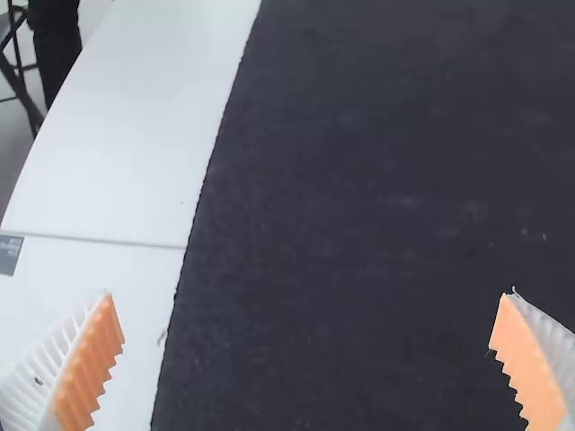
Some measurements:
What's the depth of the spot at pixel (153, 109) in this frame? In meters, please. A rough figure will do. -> approximately 0.53 m
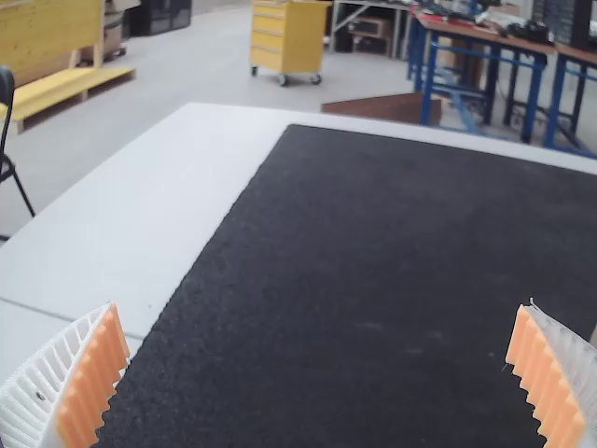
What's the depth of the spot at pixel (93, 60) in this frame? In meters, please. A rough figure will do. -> approximately 5.06 m
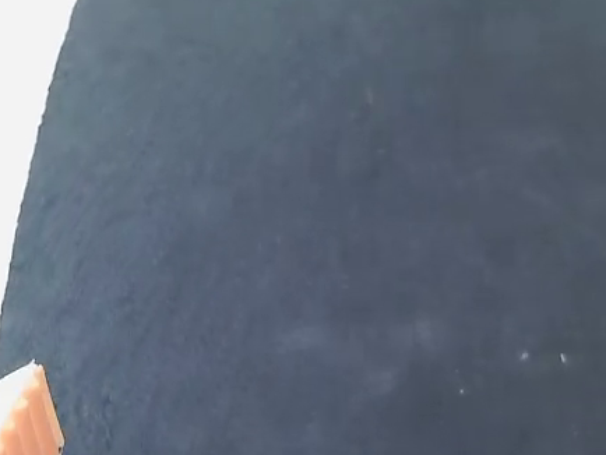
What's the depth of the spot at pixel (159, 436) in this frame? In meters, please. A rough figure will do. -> approximately 0.37 m
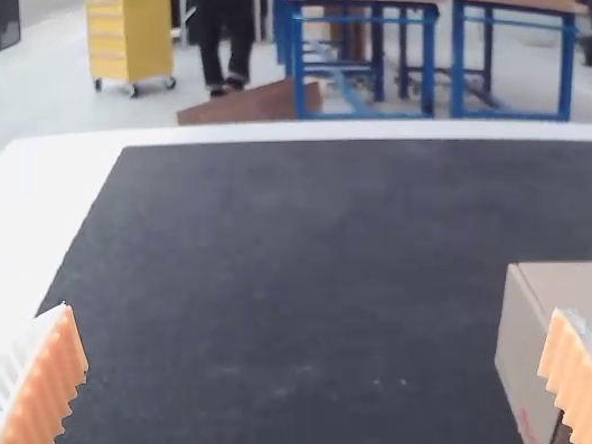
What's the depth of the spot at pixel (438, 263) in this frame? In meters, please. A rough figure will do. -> approximately 0.60 m
